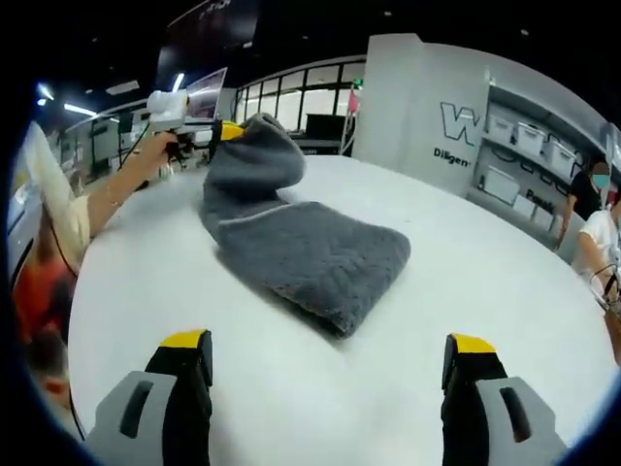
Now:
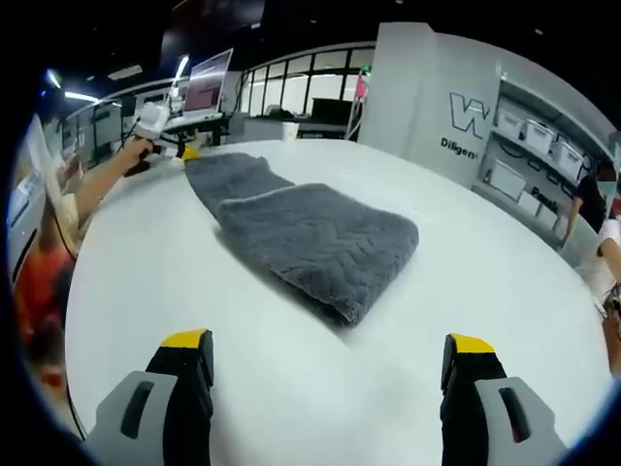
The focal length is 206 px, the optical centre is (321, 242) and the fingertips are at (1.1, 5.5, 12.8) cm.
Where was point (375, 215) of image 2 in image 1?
[366, 230]
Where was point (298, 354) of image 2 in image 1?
[295, 365]
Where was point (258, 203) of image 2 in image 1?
[255, 223]
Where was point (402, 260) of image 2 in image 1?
[393, 273]
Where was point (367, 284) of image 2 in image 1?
[360, 297]
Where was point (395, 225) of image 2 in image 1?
[386, 239]
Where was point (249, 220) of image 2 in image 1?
[246, 240]
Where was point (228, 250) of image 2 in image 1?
[227, 269]
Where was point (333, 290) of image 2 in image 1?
[327, 304]
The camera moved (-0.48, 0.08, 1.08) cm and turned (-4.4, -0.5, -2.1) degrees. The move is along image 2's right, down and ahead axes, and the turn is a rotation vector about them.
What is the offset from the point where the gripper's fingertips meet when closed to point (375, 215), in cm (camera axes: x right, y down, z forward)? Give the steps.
In image 1: (366, 230)
Lens distortion: small
With the camera's turn undone = (366, 230) rotated by (4.4, 0.5, 2.1) degrees = (369, 216)
Disparity in x = 369 − 375 = -6 px, too small to triangulate
Estimated depth ≈ 26.7 cm
Right of the camera = (x − centre x) × depth / focal length = (375 − 321) × 26.7 / 206 = 7.0 cm
Down from the camera = (y − centre y) × depth / focal length = (215 − 242) × 26.7 / 206 = -3.5 cm
From the fingertips = (right, down, depth) − fingertips = (7.0, -3.5, 26.7) − (1.1, 5.5, 12.8) = (5.9, -9.0, 13.9) cm
Between the fingers? no
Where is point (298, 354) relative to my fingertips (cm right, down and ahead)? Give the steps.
In image 1: (295, 365)
Lens distortion: too large to triangulate
Estimated depth ≈ 13.8 cm
Right of the camera ≈ -1.8 cm
Down from the camera ≈ 8.5 cm
From the fingertips = (right, down, depth) − fingertips = (-1.8, 8.5, 13.8) − (1.1, 5.5, 12.8) = (-2.9, 3.0, 1.0) cm
Between the fingers? no
